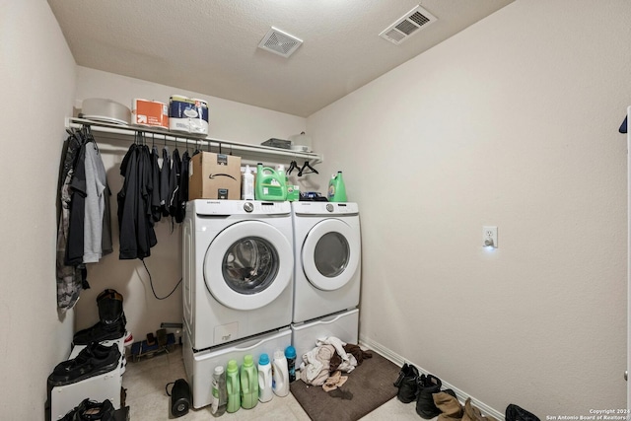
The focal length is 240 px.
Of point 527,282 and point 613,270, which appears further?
point 527,282

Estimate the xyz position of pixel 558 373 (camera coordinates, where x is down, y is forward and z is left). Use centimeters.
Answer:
(78, 118, -117)

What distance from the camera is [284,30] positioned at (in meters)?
1.53

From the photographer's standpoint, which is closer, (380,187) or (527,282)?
(527,282)

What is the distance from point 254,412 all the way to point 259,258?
3.03 ft

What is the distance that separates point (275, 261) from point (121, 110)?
5.07 ft

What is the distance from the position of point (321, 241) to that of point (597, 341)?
1551mm

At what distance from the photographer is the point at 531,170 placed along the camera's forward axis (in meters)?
1.26

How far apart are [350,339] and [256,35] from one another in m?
2.41

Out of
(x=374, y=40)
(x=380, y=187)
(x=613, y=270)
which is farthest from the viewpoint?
(x=380, y=187)

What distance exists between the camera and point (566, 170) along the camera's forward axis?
1157 mm

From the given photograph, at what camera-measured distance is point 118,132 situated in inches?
69.9

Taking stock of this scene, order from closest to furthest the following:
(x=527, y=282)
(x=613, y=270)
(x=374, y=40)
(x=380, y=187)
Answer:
1. (x=613, y=270)
2. (x=527, y=282)
3. (x=374, y=40)
4. (x=380, y=187)

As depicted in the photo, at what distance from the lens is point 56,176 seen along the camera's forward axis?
1.47m

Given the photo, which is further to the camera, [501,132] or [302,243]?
[302,243]

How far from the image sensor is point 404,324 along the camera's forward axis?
6.12 feet

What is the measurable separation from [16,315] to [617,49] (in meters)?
2.74

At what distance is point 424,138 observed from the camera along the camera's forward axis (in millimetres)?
1739

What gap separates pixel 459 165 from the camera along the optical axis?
1.55m

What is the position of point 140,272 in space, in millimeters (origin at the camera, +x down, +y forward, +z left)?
(535, 2109, 1508)

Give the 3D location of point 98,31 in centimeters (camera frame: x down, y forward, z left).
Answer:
(-112, 153, 136)

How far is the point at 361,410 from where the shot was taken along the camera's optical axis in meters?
1.48

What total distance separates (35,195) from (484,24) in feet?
8.41
